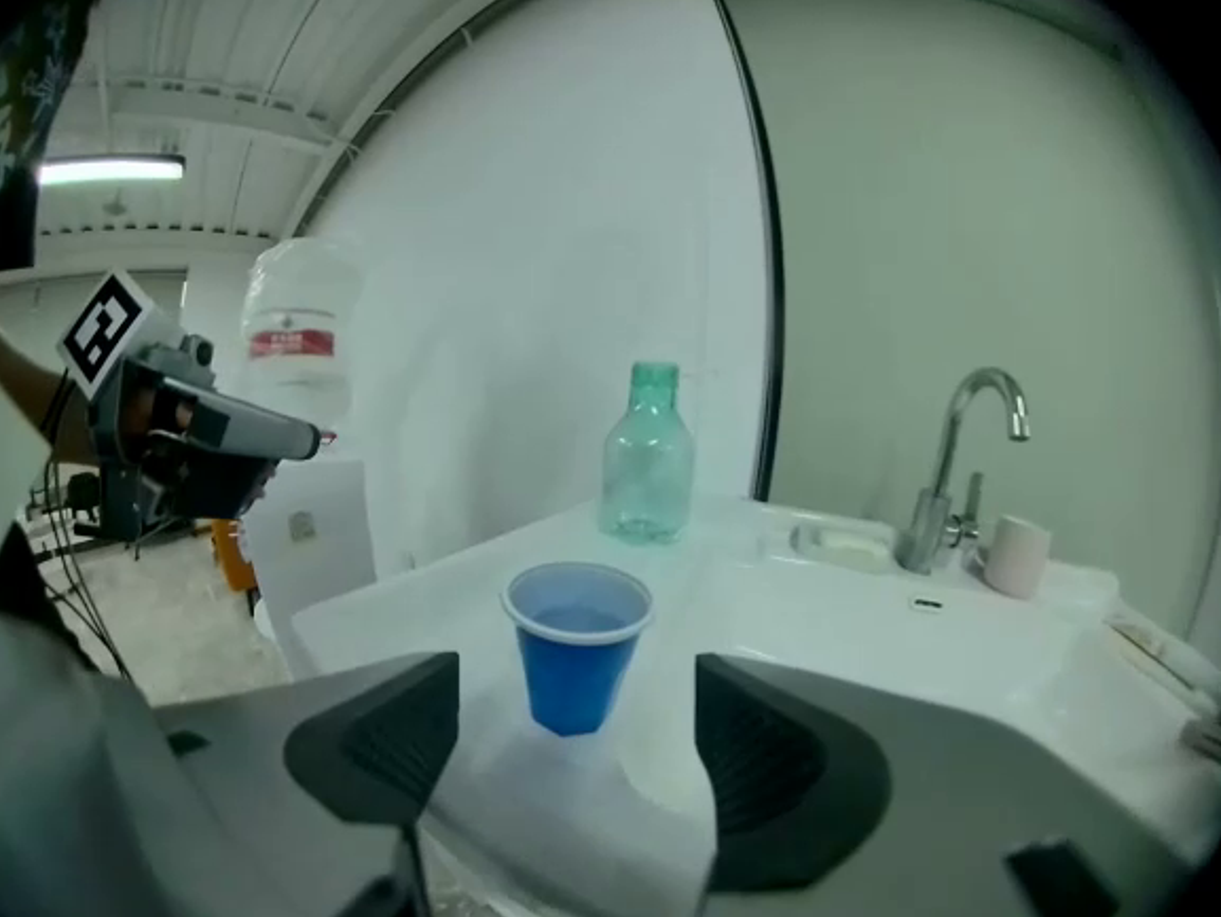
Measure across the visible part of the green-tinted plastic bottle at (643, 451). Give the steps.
Actual size: about 12.3 cm
Edges: (603, 448), (694, 456)
Apparent size = sqrt((694 - 603)^2 + (456 - 448)^2) = 91 px
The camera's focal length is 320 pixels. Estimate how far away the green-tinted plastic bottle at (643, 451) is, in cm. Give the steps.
Distance = focal length * actual size / apparent size = 320 * 12.3 / 91 = 43.3 cm
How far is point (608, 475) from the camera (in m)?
0.45
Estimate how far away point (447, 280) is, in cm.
78.1
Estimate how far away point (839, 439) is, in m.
0.48
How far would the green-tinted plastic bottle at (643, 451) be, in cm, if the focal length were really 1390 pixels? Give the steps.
Distance = focal length * actual size / apparent size = 1390 * 12.3 / 91 = 187.9 cm
